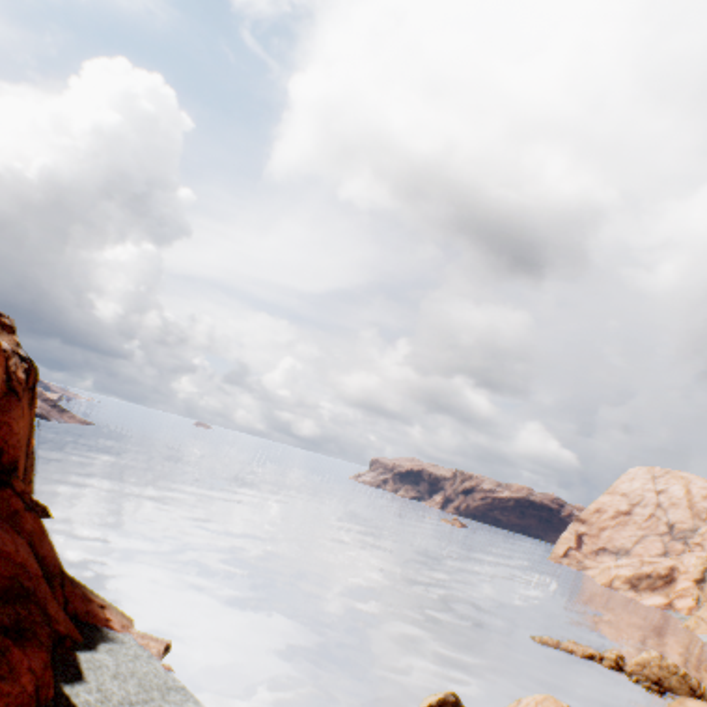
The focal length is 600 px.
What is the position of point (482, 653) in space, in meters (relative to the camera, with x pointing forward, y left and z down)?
(48.01, -9.88, 23.95)

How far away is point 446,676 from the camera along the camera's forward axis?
132 ft

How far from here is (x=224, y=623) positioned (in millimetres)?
37115

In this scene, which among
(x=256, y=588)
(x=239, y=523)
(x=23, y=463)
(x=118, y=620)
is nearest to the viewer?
(x=118, y=620)

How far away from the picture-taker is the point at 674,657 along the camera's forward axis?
6926cm

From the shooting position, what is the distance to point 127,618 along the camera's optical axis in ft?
106

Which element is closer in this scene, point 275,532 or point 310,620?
point 310,620

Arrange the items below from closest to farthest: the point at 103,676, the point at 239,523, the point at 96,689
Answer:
1. the point at 96,689
2. the point at 103,676
3. the point at 239,523

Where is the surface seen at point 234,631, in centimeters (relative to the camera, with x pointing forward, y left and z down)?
(3632, 767, 1756)

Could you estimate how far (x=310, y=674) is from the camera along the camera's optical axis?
1310 inches

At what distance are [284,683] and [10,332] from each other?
82.5 ft

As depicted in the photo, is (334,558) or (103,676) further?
(334,558)

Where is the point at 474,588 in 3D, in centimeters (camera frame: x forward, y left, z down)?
(7636, -1473, 2979)

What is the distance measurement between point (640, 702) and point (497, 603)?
2368cm

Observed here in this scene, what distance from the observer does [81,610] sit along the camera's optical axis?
28.5 m

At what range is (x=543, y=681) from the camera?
149 feet

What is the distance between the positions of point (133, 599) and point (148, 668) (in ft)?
35.5

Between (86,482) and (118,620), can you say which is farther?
(86,482)

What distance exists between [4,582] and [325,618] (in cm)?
2911

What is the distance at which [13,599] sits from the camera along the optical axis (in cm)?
1999

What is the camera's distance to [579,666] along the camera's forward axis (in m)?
52.7

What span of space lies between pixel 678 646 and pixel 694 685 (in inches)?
1081

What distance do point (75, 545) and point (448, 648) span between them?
3021 cm
